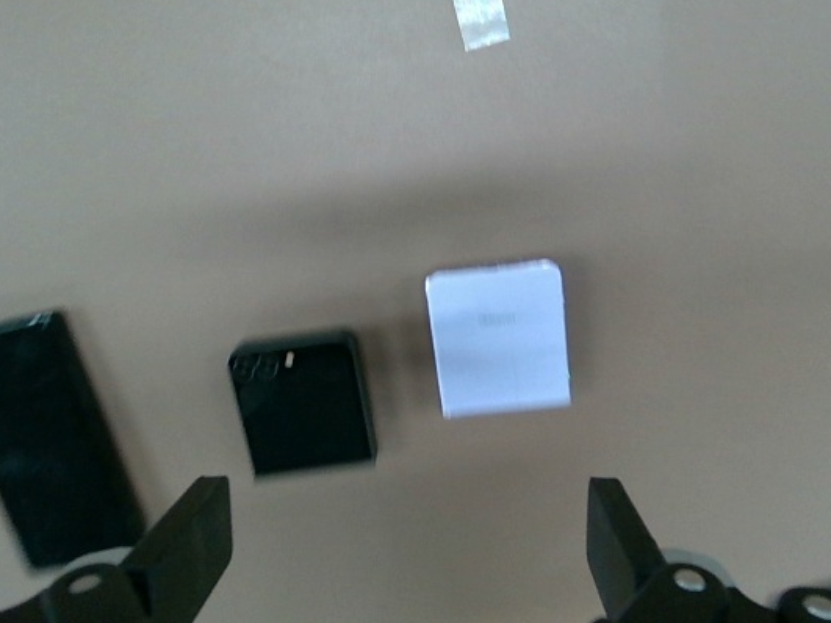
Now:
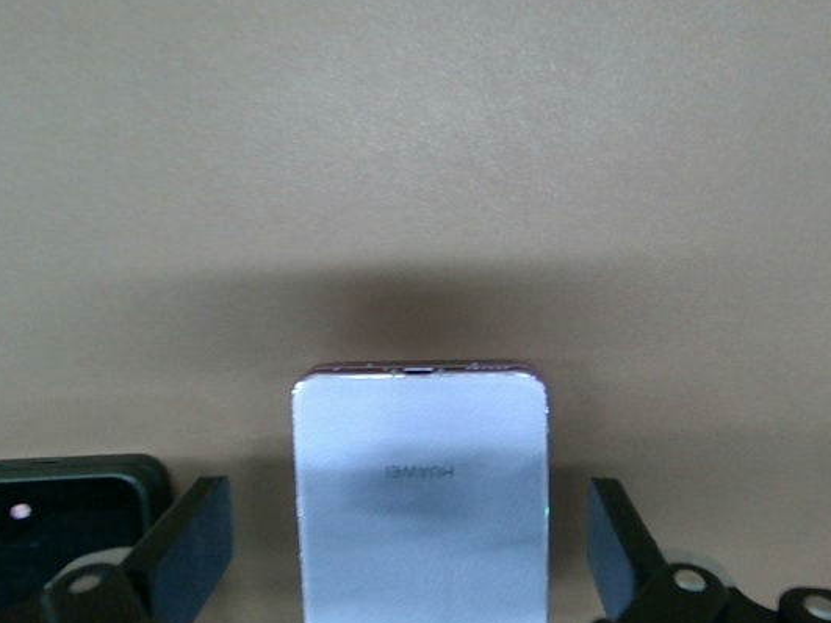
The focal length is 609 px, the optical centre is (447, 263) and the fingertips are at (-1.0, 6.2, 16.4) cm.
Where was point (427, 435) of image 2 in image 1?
[498, 300]
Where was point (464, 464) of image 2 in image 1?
[519, 313]
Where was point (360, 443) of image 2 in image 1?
[464, 308]
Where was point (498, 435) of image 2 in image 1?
[536, 296]
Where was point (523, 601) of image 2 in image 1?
[556, 382]
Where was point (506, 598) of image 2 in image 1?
[547, 382]
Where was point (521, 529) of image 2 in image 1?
[553, 345]
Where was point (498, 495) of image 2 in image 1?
[539, 328]
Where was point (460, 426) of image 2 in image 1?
[516, 294]
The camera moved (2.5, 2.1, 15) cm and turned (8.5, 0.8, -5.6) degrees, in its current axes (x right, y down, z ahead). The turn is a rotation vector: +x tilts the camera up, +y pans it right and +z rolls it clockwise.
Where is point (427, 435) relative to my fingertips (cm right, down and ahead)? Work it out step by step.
Match in image 1: (498, 300)
Lens distortion: small
Corrected for the turn = (498, 300) rotated by (-8.5, -0.8, 5.6) degrees = (482, 396)
Disparity in x = 482 - 427 = 55 px
Pixels from centre = 482 - 447 = 35 px
Depth = (focal length * move right - pixels from centre * move ahead) / disparity = (609 * 2.5 - 35 * 15) / 55 = (1522.5 - 525) / 55 = 997.5 / 55 = 18.1 cm
Right of the camera = (x - centre x) * depth / focal length = (427 - 447) * 18.1 / 609 = -0.6 cm
Down from the camera = (y - centre y) * depth / focal length = (435 - 263) * 18.1 / 609 = 5.1 cm
Offset = (right, down, depth) - fingertips = (-0.6, 5.1, 18.1) - (-1.0, 6.2, 16.4) = (0.4, -1.1, 1.7) cm
Between the fingers? no
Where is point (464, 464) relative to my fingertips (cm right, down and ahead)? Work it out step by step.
Match in image 1: (519, 313)
Lens distortion: small
Corrected for the turn = (519, 313) rotated by (-8.5, -0.8, 5.6) degrees = (502, 412)
Disparity in y = 412 - 464 = -52 px
Pixels from centre = 412 - 263 = 149 px
Depth = (focal length * move down - pixels from centre * move ahead) / disparity = (609 * 2.1 - 149 * 15) / (-52) = (1278.9 - 2235) / (-52) = -956.1 / (-52) = 18.4 cm
Right of the camera = (x - centre x) * depth / focal length = (464 - 447) * 18.4 / 609 = 0.5 cm
Down from the camera = (y - centre y) * depth / focal length = (464 - 263) * 18.4 / 609 = 6.1 cm
Offset = (right, down, depth) - fingertips = (0.5, 6.1, 18.4) - (-1.0, 6.2, 16.4) = (1.5, -0.1, 2.0) cm
Between the fingers? no
